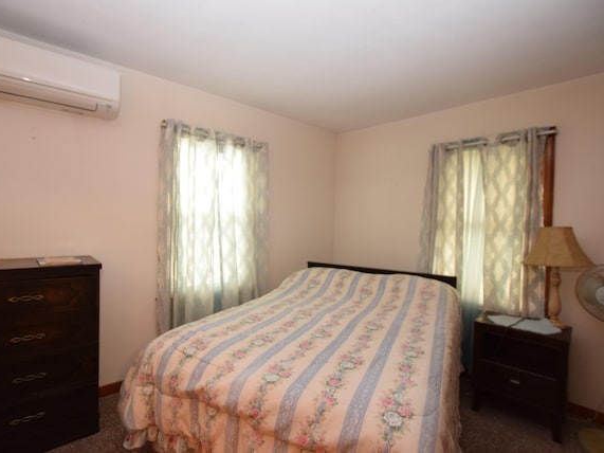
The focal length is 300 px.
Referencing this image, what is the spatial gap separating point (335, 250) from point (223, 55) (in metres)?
2.46

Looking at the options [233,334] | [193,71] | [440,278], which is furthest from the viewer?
[440,278]

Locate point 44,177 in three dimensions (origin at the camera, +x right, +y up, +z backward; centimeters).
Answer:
(-163, 31, -185)

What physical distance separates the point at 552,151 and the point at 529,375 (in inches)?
63.2

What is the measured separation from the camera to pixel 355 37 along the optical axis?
1745 mm

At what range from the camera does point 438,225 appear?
2841 mm

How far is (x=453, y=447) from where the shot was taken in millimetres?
1111

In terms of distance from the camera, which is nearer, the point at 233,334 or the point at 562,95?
the point at 233,334

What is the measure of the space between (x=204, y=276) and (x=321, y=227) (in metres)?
1.58

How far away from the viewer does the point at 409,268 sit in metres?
3.09

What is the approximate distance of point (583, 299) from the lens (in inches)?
77.0

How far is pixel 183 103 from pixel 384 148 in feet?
6.74

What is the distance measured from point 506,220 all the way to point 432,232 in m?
0.57

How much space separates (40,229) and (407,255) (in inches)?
119

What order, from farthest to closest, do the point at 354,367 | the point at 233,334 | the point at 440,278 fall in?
the point at 440,278, the point at 233,334, the point at 354,367

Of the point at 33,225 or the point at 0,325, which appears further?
the point at 33,225

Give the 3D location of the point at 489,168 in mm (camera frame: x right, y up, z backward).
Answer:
(1554, 480, -2567)

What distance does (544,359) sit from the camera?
7.15 ft

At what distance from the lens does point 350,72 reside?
2.17m

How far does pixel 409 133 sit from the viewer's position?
3.09 metres

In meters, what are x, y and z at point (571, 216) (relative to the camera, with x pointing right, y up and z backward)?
(1.96, 0.07, -2.27)

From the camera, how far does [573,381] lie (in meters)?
2.25
